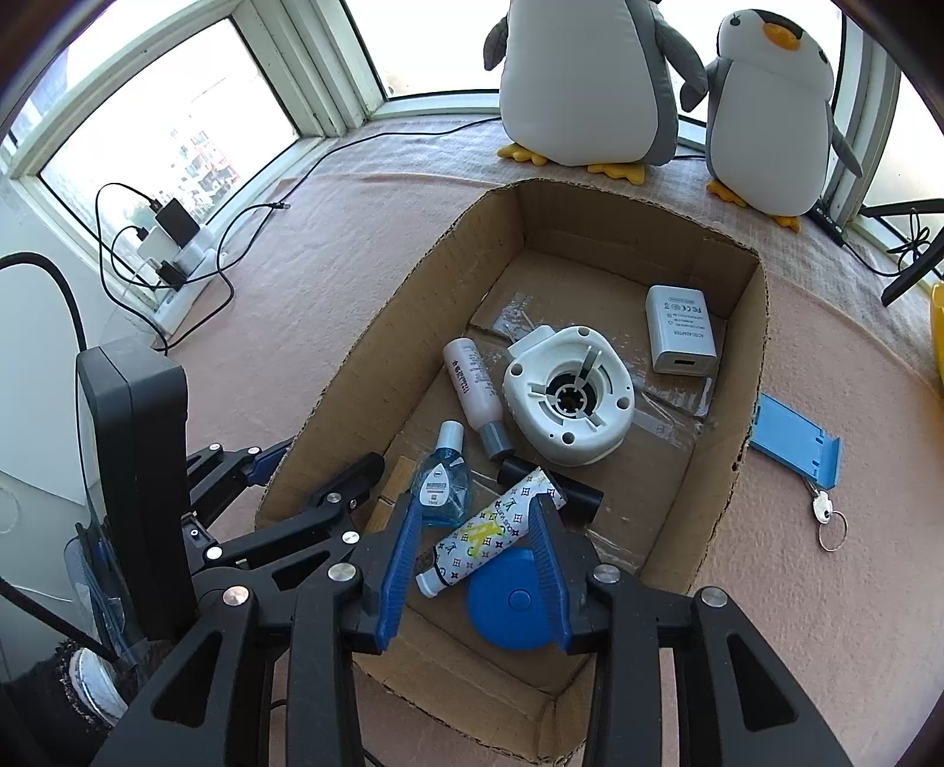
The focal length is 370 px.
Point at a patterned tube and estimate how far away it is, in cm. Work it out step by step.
Pixel: (489, 530)
Edge pixels: (472, 516), (500, 553)
Apparent size = sqrt((500 - 472)^2 + (553 - 516)^2) = 46 px
Physical size: about 2.1 cm
Distance from the camera = focal length * physical size / apparent size = 370 * 2.1 / 46 = 16.9 cm
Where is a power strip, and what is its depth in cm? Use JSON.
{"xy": [181, 301], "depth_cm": 33.2}
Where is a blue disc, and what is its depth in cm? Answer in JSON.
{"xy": [507, 601], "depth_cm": 14.6}
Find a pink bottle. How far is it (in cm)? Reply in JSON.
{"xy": [475, 383], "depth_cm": 19.0}
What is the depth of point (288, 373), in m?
0.257
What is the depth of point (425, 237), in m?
0.281
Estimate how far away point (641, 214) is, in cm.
17.2
